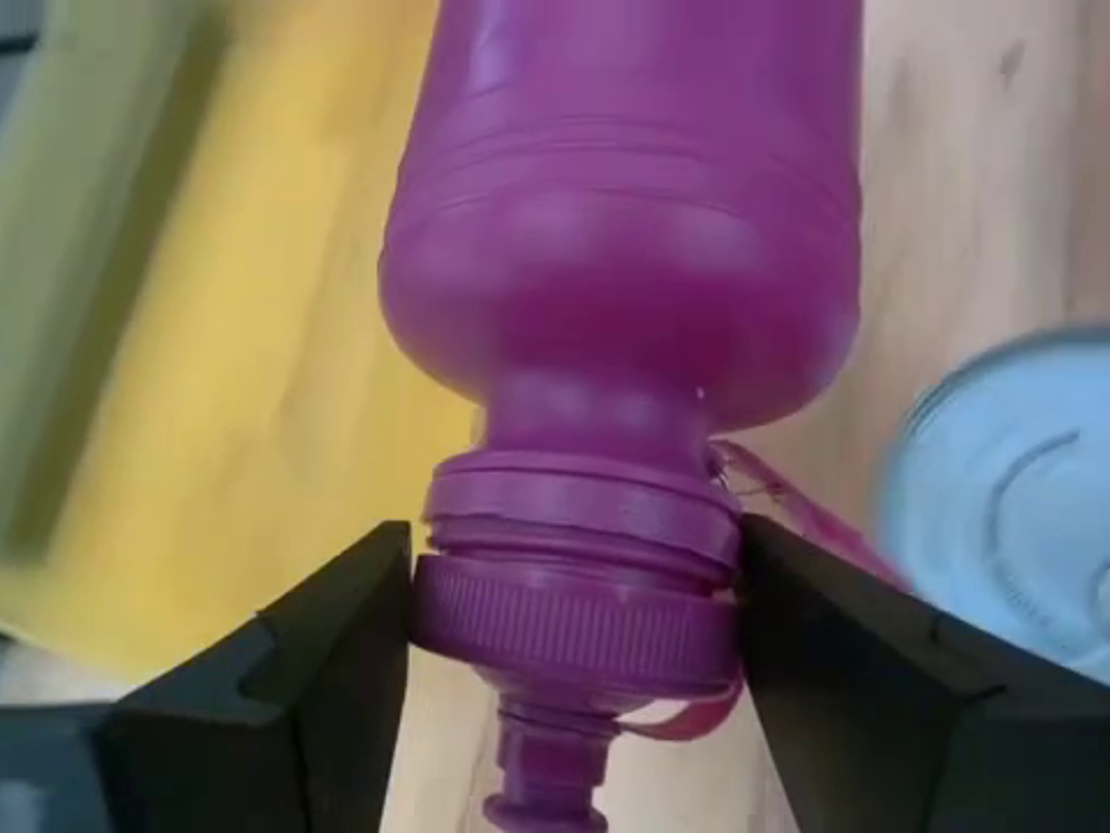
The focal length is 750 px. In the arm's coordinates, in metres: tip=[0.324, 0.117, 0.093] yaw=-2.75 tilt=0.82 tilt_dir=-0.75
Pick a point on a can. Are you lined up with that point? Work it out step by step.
Can: at (1074, 533)
Going straight down, the gripper lands at: (580, 554)
Error right in the picture ≈ 0.076 m
Error up in the picture ≈ 0.010 m
Picture right, in the arm's axes = (cos(yaw), sin(yaw)) = (cos(-2.75), sin(-2.75)) = (-0.924, -0.382)
Picture up, in the arm's axes = (-sin(yaw), cos(yaw)) = (0.382, -0.924)
Move = error right × picture right + error up × picture up = 0.076 × (-0.924, -0.382) + 0.010 × (0.382, -0.924) = (-0.066, -0.038) m
New position = tip + move = (0.324, 0.117) + (-0.066, -0.038) = (0.258, 0.079) m
Distance to move = √((-0.066)² + (-0.038)²) = 0.076 m
Lined up (within 0.02 m)? 0.076 ≥ 0.02, so no
